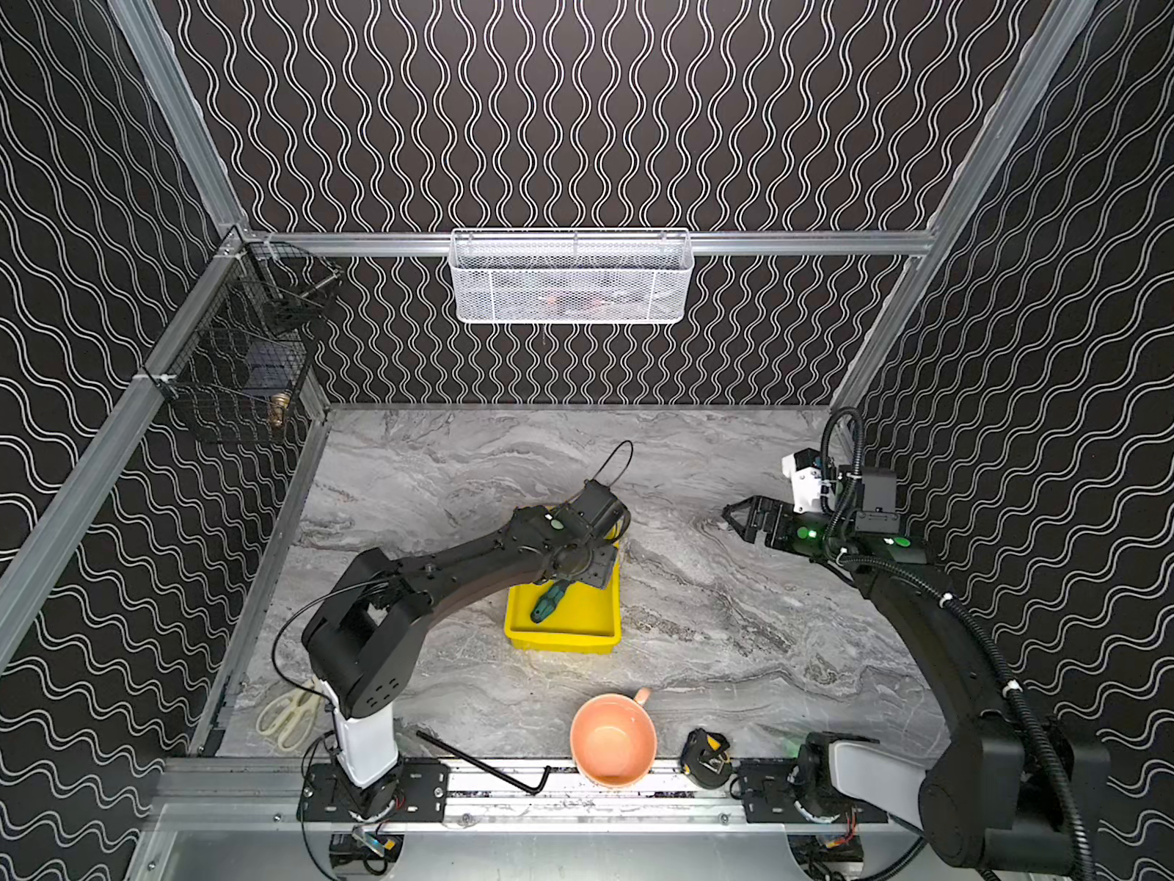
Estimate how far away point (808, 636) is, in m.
0.906
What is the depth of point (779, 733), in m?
0.811
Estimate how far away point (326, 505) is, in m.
1.072
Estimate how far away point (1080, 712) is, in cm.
68.0
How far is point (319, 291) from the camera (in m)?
0.941
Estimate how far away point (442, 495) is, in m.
1.083
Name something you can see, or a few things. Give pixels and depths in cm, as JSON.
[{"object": "black allen key", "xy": [535, 790], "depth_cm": 76.3}, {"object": "pink ceramic mug", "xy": [613, 737], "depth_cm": 80.2}, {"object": "aluminium front rail", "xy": [924, 798], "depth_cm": 46.7}]
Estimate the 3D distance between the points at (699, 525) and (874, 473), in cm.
43.1
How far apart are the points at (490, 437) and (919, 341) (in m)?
0.845
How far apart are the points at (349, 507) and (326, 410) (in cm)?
29.2
